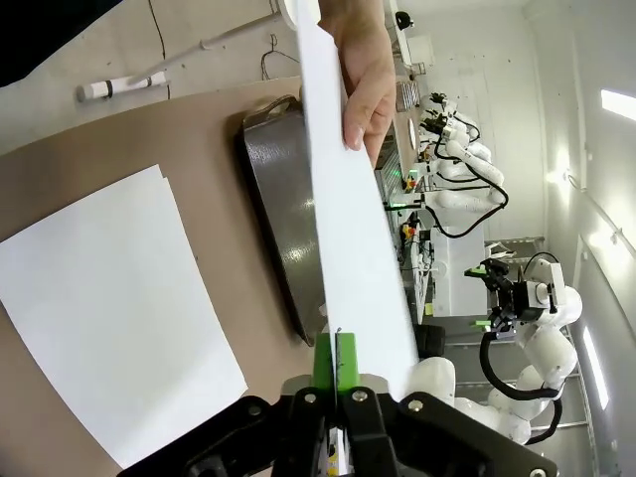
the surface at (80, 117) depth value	101.7 cm.
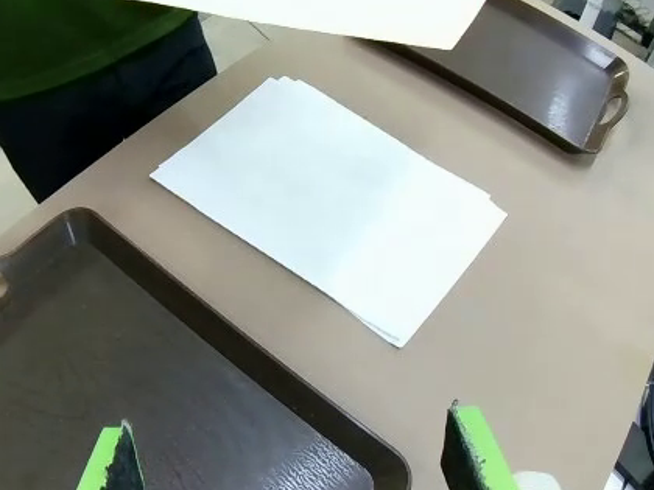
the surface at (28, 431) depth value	38.5 cm.
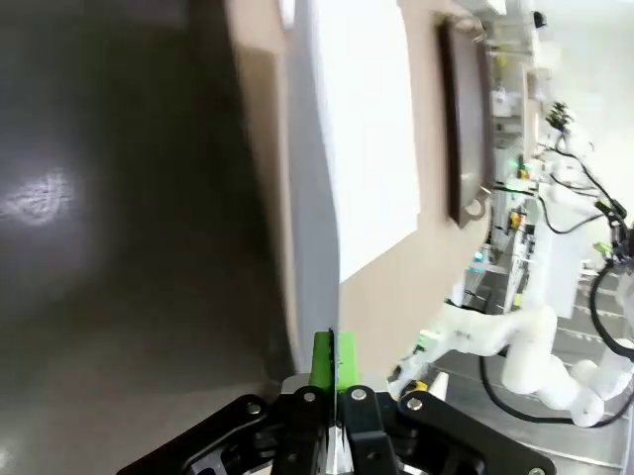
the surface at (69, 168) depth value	15.0 cm.
